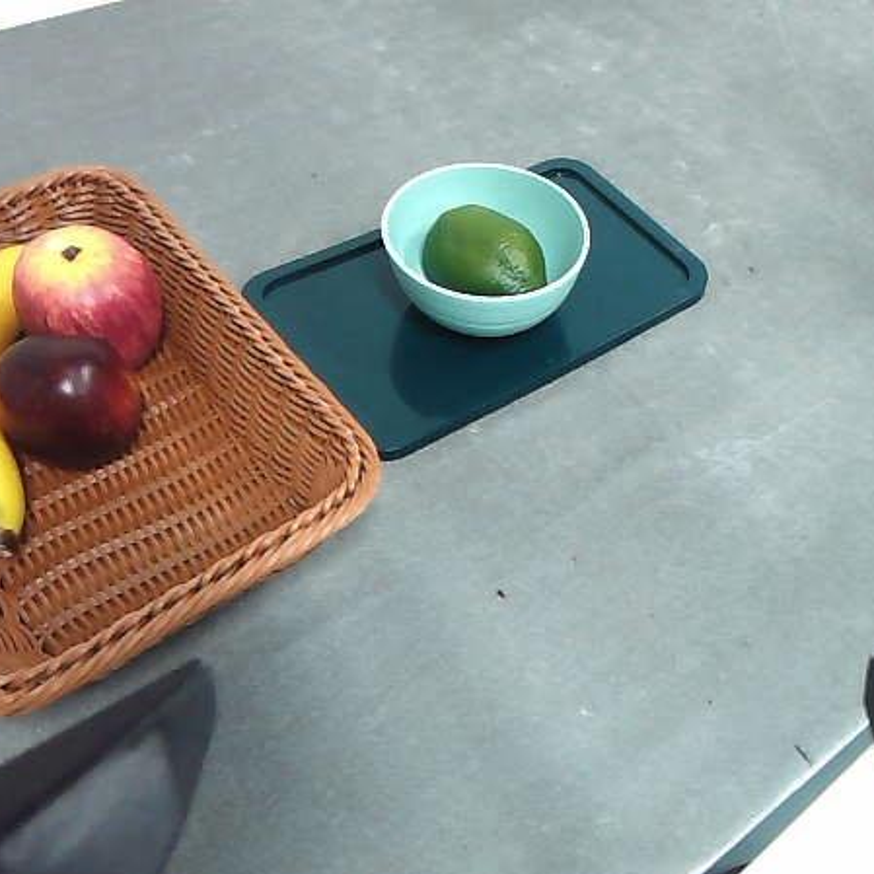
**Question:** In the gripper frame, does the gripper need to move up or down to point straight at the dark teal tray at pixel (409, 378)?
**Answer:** Move the gripper down.

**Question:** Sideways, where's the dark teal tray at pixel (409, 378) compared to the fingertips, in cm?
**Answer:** Best guess: 7.9cm to the left.

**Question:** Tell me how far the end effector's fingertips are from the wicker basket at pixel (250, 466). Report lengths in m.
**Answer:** 0.371m.

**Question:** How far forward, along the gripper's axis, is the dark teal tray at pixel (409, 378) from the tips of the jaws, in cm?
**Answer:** I'd say 39.4cm.

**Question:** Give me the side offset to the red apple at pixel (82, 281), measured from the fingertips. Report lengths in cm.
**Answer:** Best guess: 22.8cm to the left.

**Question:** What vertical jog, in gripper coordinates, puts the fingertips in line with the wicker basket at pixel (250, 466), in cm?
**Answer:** You'd move 8.9cm down.

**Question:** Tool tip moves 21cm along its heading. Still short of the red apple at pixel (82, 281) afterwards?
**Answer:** Yes

